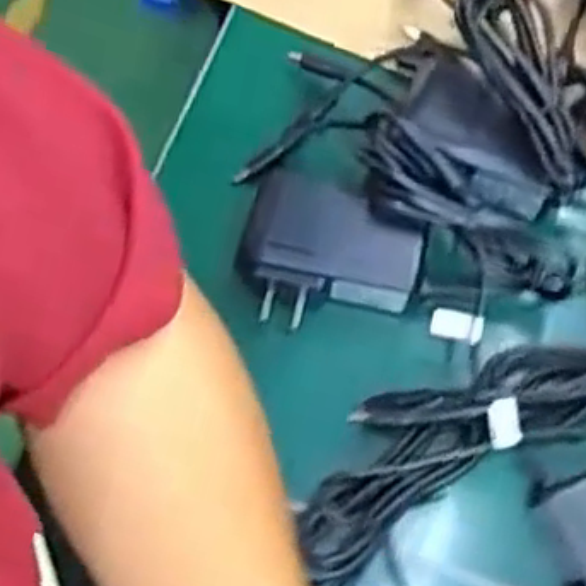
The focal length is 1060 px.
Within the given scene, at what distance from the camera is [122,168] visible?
13.91 inches

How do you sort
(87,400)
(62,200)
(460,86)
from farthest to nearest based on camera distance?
(460,86) > (87,400) > (62,200)

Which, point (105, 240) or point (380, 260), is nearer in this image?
point (105, 240)

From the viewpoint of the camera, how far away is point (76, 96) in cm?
34.6

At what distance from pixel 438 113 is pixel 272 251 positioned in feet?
0.290

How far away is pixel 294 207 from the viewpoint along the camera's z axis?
430mm

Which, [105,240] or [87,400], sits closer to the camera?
[105,240]

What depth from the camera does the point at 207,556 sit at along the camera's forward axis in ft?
1.262

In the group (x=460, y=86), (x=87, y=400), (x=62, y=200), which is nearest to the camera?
(x=62, y=200)

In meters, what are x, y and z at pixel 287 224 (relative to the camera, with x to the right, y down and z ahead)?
(-0.002, -0.027, 0.424)

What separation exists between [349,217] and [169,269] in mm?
89

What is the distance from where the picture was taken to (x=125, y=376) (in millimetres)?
387

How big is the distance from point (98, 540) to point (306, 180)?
165 millimetres

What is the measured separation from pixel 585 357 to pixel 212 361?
146 millimetres

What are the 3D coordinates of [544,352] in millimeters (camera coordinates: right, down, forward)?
(99, 24, 424)

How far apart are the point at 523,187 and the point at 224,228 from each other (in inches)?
4.95

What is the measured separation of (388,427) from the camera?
0.413m

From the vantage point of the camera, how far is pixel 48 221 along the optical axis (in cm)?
30.6

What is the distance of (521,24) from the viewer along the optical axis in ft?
1.356

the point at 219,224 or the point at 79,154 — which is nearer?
the point at 79,154

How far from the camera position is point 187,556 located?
384 millimetres

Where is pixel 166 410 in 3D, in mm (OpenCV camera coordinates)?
(-47, 43, 389)

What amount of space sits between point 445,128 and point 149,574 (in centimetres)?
20.8
